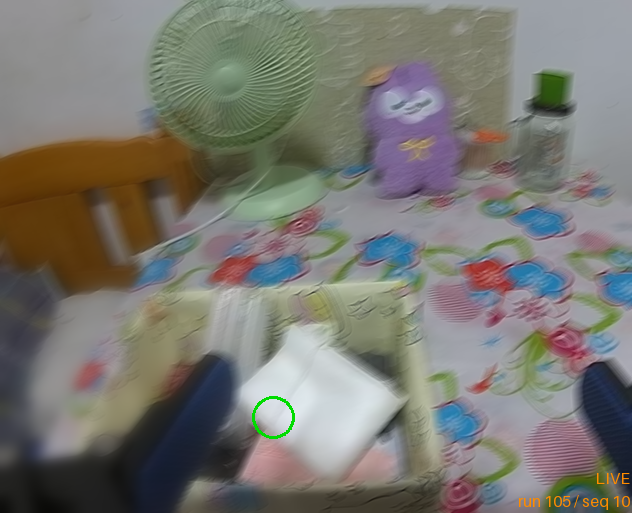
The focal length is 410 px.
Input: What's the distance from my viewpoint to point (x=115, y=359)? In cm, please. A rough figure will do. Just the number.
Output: 25
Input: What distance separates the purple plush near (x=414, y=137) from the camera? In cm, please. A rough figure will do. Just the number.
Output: 58
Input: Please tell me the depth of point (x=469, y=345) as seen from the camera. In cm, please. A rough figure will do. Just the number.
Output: 34
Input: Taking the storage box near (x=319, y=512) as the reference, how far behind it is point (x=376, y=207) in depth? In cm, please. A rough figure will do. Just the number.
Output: 42
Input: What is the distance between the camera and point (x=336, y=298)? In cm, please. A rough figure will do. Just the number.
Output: 29
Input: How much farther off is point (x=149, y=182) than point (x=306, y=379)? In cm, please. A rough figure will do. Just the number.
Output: 54
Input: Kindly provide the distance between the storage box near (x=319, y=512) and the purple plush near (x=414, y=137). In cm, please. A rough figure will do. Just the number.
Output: 53
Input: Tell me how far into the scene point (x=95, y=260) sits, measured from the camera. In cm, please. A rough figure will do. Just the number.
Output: 89
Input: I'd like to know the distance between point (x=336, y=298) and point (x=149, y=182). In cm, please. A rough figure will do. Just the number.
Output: 64
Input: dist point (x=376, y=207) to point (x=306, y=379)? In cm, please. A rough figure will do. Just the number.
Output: 39
